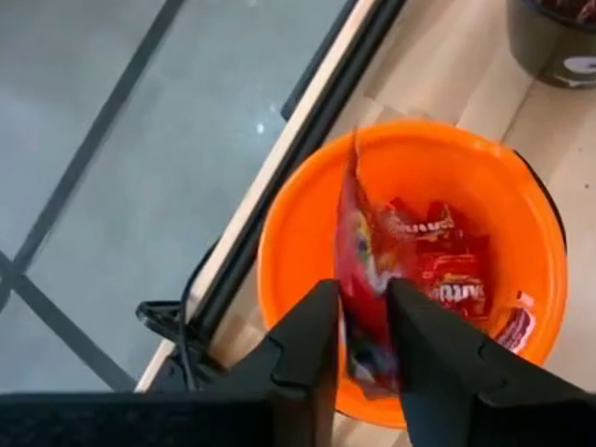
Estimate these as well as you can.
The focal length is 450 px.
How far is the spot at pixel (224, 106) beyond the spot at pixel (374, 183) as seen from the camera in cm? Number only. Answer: 114
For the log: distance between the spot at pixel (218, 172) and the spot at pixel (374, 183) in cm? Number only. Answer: 115
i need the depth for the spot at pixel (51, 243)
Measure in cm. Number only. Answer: 161
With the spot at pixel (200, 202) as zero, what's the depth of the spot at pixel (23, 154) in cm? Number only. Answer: 32
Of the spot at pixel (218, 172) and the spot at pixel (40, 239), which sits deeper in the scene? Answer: spot at pixel (40, 239)
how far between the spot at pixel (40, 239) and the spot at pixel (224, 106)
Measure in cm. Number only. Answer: 83
